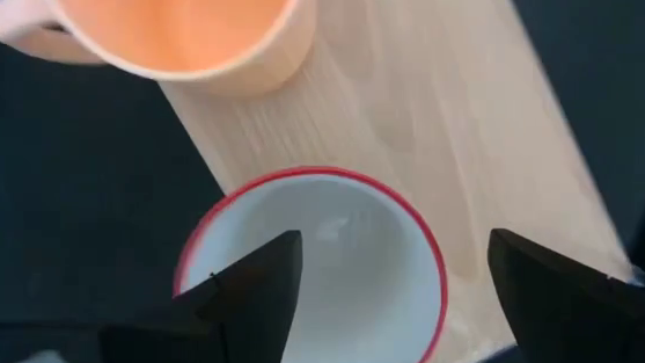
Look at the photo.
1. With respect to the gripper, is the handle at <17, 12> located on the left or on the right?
left
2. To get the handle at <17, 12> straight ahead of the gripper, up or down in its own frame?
up
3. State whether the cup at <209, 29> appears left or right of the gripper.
left
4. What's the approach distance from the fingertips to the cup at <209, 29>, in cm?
12 centimetres
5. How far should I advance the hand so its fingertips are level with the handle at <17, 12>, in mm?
41 millimetres
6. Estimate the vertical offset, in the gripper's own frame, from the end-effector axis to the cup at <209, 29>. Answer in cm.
up by 6 centimetres
